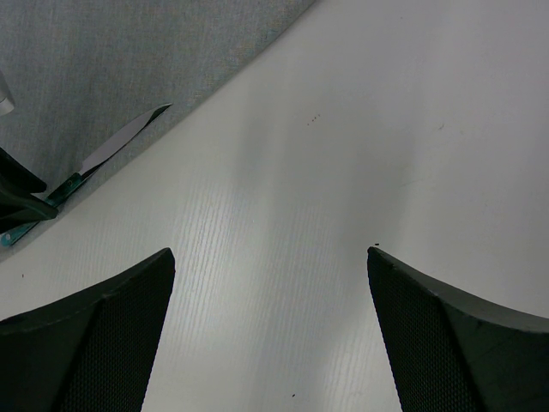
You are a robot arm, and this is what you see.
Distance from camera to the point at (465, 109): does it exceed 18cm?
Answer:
Yes.
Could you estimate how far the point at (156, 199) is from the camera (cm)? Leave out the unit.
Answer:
32.6
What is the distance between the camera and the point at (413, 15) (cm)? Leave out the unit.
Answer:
28.3
